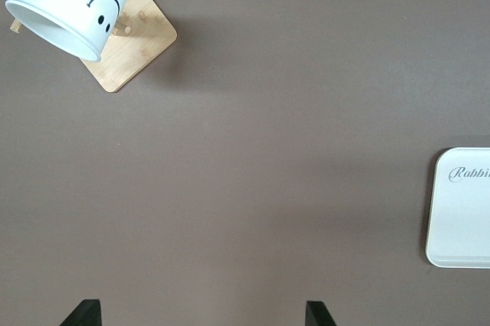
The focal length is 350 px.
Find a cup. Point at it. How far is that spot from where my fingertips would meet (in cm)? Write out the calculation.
Where the fingertips would meet: at (203, 319), depth ≈ 16.4 cm
Cup: at (72, 11), depth ≈ 31.9 cm
Ahead = object depth − fingertip depth = 31.9 − 16.4 = 15.5 cm
Right of the fingertips ≈ -13.1 cm
Down from the fingertips ≈ -22.7 cm
Straight-line distance = √(ahead² + right² + down²) = √(15.5² + (-13.1)² + (-22.7)²) = 30.4 cm
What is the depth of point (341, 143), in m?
0.610
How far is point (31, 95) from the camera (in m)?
0.626
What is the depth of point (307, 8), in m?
0.570
